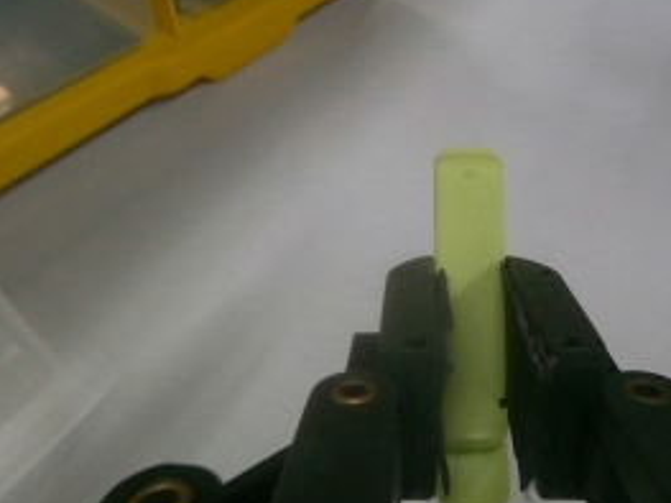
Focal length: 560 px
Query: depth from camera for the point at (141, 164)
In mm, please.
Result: 237 millimetres
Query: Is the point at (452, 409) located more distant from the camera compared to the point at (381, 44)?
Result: no
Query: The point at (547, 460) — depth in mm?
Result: 69 millimetres
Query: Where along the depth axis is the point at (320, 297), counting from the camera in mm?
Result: 203 millimetres
